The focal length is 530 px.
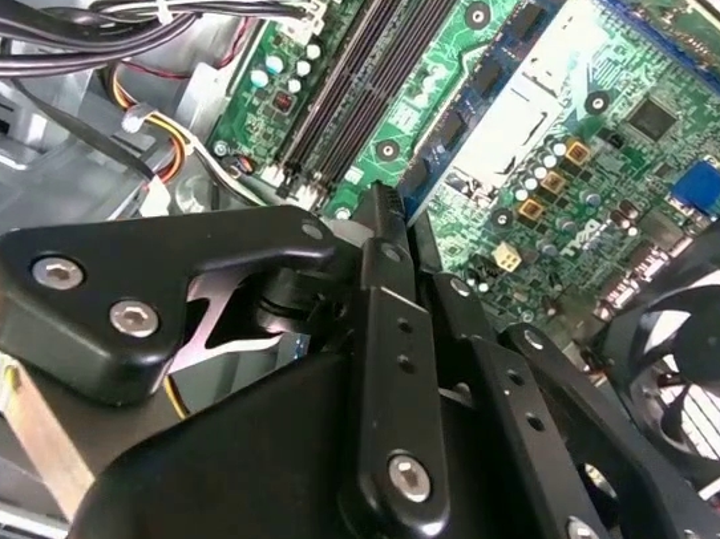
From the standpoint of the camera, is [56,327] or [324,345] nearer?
[56,327]

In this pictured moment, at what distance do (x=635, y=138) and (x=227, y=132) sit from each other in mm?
208

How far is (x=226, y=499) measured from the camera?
0.061 meters

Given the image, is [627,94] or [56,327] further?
[627,94]

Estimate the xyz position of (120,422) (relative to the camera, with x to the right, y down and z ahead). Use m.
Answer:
(-0.032, 0.021, 0.071)

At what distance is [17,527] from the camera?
181mm

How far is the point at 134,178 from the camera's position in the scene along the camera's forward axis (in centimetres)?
20.5

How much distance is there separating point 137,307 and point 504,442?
0.059 metres

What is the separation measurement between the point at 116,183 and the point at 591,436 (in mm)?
180

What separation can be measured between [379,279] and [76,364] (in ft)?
0.196

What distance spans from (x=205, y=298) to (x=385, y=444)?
0.046m

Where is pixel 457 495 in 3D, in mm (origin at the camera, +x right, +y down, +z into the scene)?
(14, 32, 76)

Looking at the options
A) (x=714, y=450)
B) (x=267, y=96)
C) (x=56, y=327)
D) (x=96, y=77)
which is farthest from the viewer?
(x=267, y=96)

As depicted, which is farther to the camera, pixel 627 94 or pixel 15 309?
pixel 627 94

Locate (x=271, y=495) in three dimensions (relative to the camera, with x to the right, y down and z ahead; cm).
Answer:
(-1.1, 2.7, 6.4)

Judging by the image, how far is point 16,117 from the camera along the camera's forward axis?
0.857 ft

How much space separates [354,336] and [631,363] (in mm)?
205

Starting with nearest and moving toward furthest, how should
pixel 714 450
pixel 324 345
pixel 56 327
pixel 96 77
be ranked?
1. pixel 56 327
2. pixel 324 345
3. pixel 714 450
4. pixel 96 77

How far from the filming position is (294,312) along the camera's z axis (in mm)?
114

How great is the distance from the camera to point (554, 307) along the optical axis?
32.2 cm

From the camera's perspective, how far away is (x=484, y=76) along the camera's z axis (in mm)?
166

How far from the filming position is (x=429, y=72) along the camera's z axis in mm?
248

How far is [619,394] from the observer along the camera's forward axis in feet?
0.804
